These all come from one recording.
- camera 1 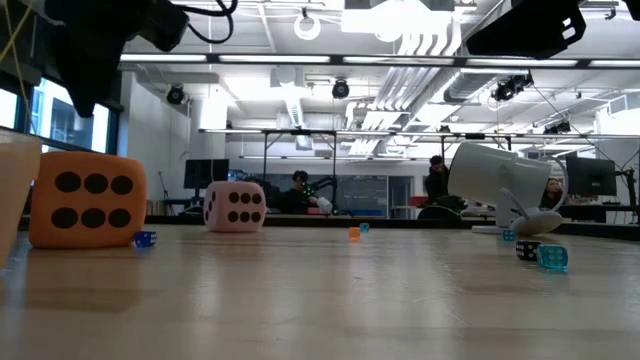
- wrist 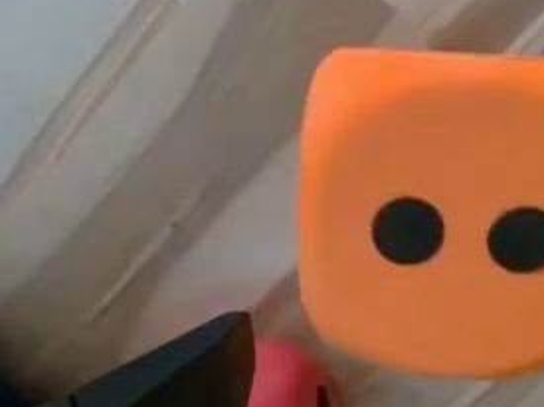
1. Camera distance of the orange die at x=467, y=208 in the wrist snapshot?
14.4cm
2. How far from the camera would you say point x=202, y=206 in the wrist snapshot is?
24.8cm
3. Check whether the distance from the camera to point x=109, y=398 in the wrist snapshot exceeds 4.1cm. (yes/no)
Yes
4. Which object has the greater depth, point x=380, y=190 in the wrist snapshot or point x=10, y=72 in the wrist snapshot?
Point x=10, y=72 in the wrist snapshot
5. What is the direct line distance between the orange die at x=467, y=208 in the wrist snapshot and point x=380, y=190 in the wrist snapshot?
2.1cm
